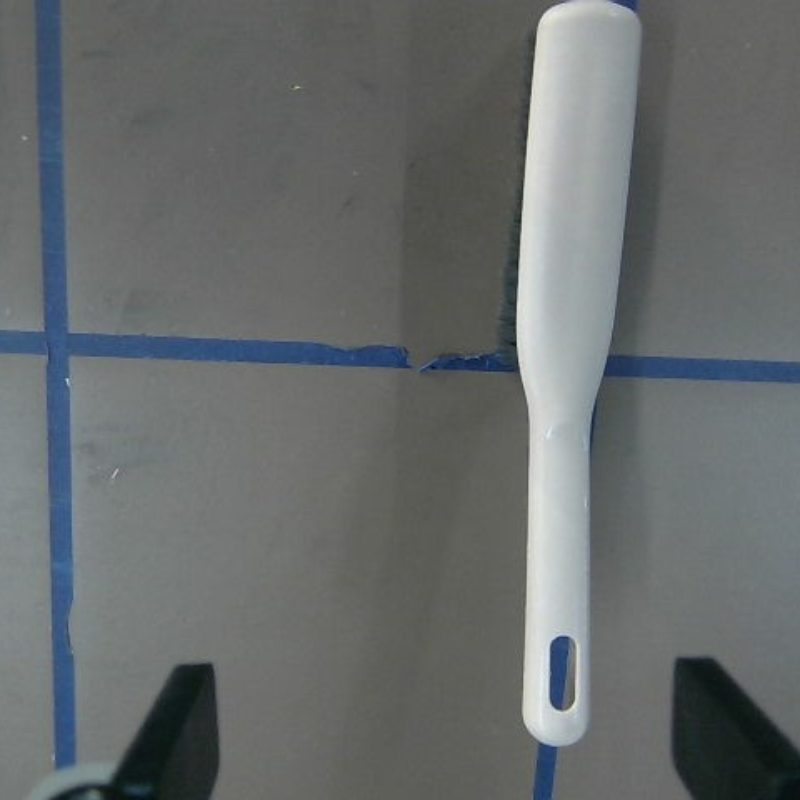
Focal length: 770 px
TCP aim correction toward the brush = 0.05 metres right; 0.07 metres up
